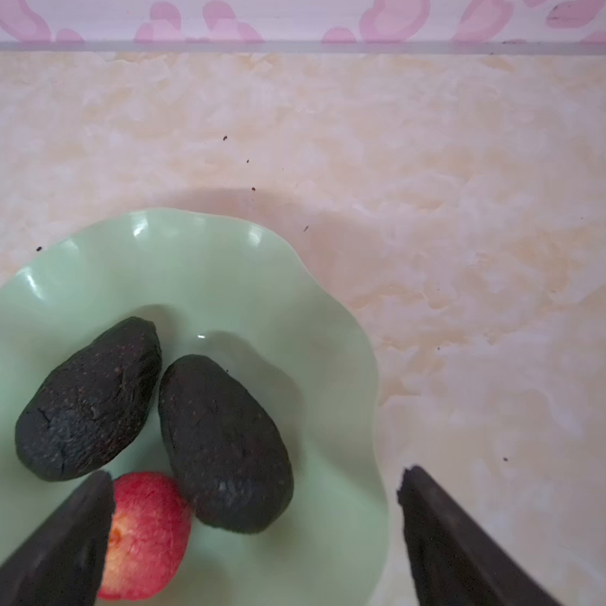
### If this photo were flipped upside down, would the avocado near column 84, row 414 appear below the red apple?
yes

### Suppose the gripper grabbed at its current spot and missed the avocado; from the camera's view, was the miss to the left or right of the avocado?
right

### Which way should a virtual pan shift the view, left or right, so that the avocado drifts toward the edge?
right

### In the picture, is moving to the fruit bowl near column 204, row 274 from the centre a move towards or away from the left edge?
towards

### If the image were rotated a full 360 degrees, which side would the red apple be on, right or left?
left

